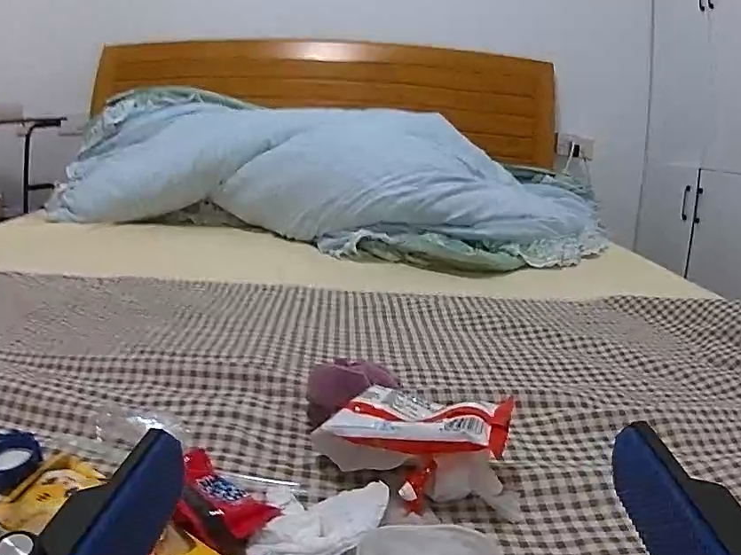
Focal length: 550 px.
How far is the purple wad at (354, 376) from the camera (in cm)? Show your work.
Real size ≈ 6.6 cm
Endpoints: (306, 400), (381, 364)
Size in the image = √((381 - 306)² + (400 - 364)²) = 83 px
Depth = focal length × real size / size in the image = 550 × 6.6 / 83 = 43.7 cm
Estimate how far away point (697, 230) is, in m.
1.64
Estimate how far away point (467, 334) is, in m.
0.68
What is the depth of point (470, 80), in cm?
187.3
